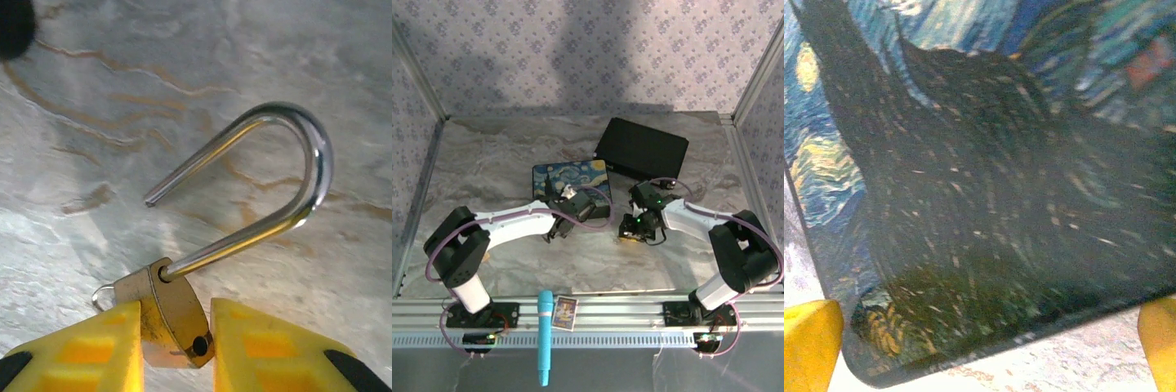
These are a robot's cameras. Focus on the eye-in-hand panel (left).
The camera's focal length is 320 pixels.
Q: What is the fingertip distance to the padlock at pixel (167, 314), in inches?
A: 0.4
